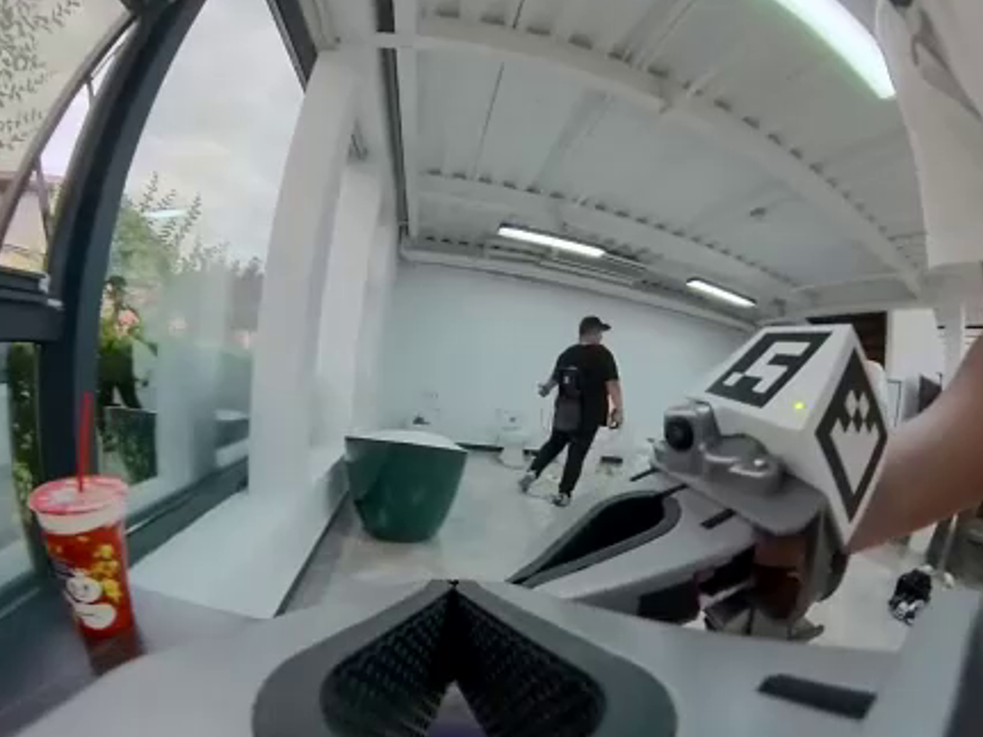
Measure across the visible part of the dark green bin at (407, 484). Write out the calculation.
True size ≈ 64.1 cm
Edges: (347, 486), (457, 486)
Size in pixels = 457 − 347 = 110 px
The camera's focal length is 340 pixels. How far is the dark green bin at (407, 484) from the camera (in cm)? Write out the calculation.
Depth = focal length × true size ÷ size in pixels = 340 × 64.1 ÷ 110 = 198.1 cm
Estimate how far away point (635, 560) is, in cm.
11.4
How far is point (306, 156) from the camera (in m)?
1.160
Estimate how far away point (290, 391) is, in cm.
130.6
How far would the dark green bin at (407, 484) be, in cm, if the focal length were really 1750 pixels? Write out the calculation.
Depth = focal length × true size ÷ size in pixels = 1750 × 64.1 ÷ 110 = 1019.8 cm
